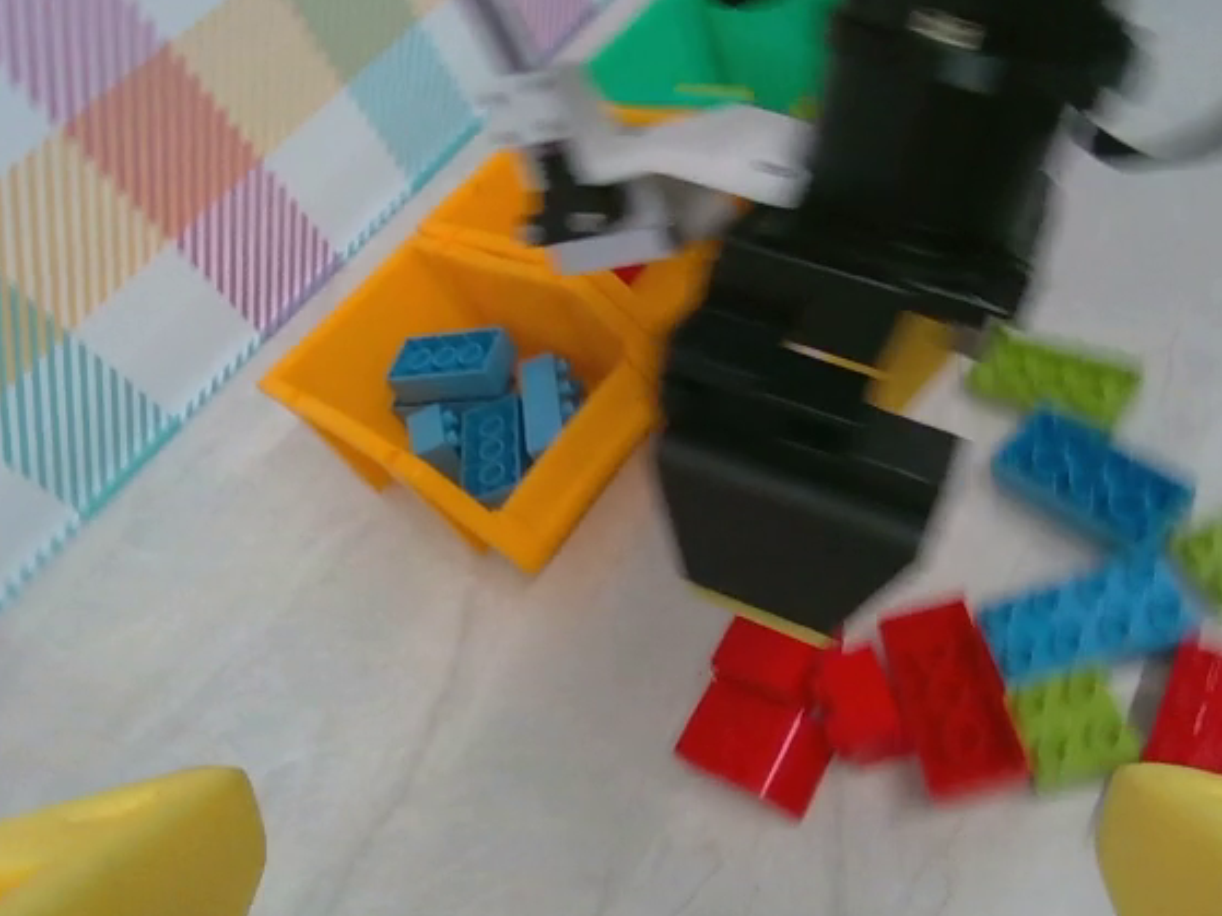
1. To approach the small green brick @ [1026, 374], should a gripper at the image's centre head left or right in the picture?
Right.
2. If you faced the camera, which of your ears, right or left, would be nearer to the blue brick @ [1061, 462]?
Left.
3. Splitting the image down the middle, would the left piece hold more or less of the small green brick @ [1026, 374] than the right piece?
Less.
